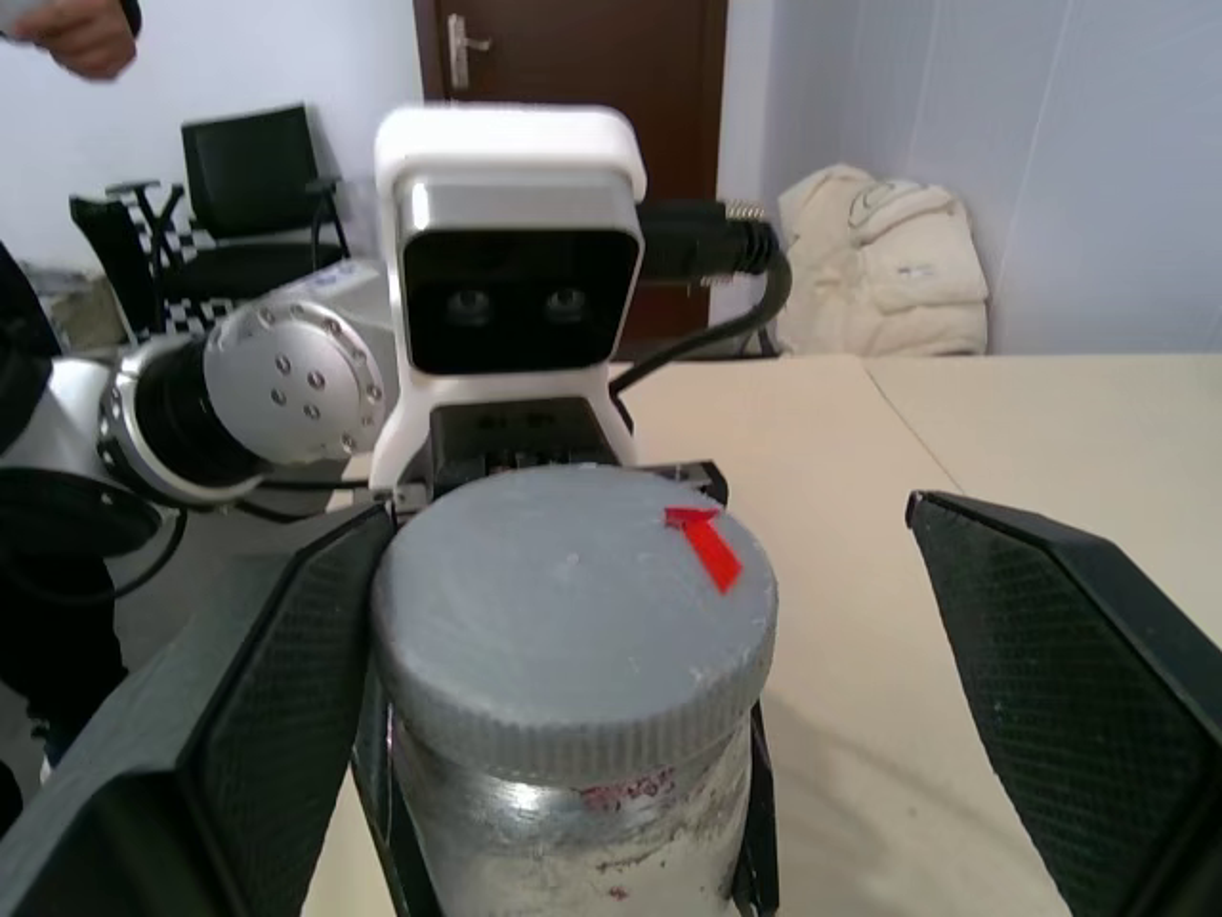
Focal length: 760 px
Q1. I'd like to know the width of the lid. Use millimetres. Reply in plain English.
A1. About 44 mm across.

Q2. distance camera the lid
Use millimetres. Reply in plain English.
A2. Close to 78 mm.

